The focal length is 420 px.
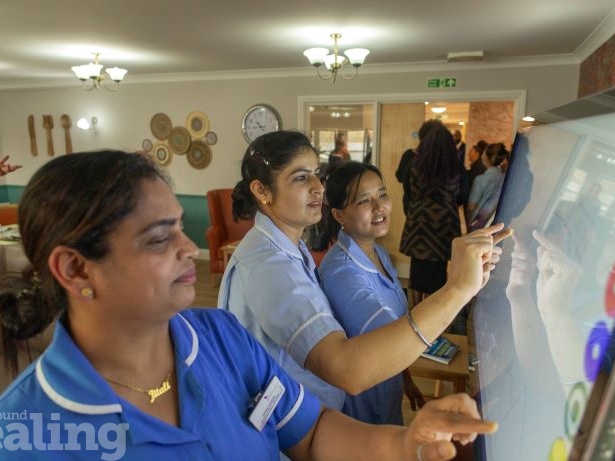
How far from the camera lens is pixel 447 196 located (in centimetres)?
287

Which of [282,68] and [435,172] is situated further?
[282,68]

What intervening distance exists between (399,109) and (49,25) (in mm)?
3444

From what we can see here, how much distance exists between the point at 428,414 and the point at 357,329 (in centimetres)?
44

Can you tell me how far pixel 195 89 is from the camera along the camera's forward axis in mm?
5533

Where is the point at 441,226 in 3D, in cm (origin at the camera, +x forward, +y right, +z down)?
(287, 92, -3)

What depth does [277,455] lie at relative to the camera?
2.86 ft

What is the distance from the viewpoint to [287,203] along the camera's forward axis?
1189 millimetres

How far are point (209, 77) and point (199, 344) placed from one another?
5.17 meters

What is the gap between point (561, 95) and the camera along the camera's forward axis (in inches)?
162

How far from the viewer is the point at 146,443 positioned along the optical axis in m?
0.68

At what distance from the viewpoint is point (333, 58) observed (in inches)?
150

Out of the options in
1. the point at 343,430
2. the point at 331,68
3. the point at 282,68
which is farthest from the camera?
the point at 282,68

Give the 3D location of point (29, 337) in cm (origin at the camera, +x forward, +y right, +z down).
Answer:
(85, -54, 21)

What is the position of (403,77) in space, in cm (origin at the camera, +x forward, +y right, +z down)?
(464, 107, -170)

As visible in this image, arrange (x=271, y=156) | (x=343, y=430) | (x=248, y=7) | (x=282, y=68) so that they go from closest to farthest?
(x=343, y=430), (x=271, y=156), (x=248, y=7), (x=282, y=68)

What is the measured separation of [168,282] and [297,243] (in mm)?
579

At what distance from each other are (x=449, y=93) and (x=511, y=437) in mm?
4478

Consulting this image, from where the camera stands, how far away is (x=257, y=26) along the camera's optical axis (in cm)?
320

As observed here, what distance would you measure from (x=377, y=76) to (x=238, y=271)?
419 centimetres

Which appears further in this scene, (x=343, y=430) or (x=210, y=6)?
(x=210, y=6)

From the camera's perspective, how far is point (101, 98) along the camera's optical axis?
605cm
